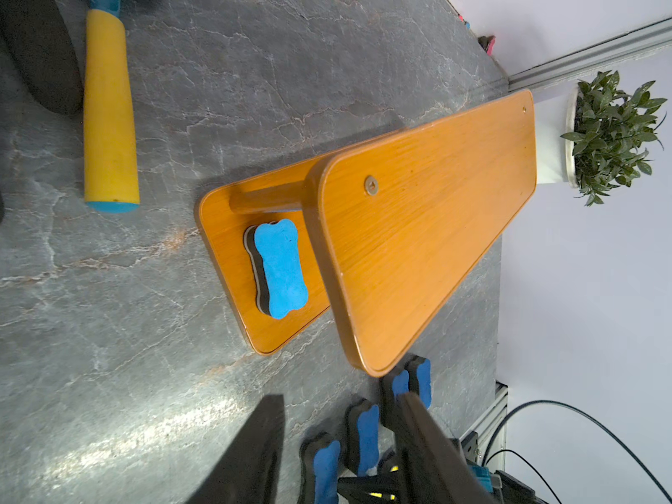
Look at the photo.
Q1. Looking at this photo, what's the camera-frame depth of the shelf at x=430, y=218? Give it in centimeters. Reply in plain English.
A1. The shelf at x=430, y=218 has a depth from the camera of 15.8 centimeters.

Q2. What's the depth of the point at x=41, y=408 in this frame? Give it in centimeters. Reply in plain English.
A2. In camera coordinates, the point at x=41, y=408 has a depth of 15.7 centimeters.

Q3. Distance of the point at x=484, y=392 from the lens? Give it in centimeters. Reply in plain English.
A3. The camera sees the point at x=484, y=392 at a depth of 62.1 centimeters.

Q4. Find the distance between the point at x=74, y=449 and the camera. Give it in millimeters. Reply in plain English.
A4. Along the camera's viewing axis, the point at x=74, y=449 is 167 millimeters out.

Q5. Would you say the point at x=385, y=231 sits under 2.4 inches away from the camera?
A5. no

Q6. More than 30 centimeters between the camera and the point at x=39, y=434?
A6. no

